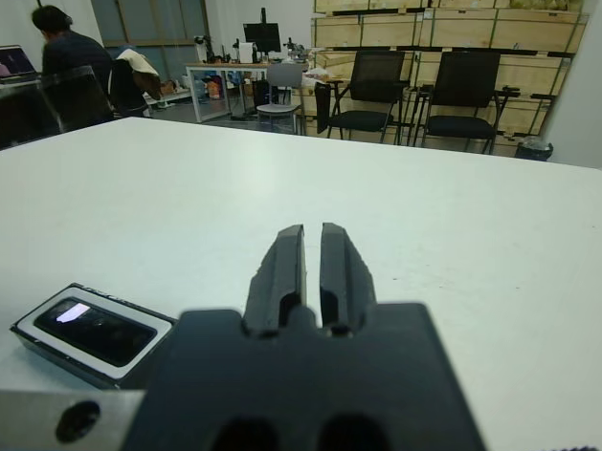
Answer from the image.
Tell me how far it is between the box at <34, 328> and point <497, 113>. Answer in millimeters. Roughly is fine.
2800
i need the depth for point <107, 150>
Answer in millimeters. Roughly is fine.
598
What distance separates the box at <34, 328> from the camera? Answer in millimeters. Roughly is fine.
185
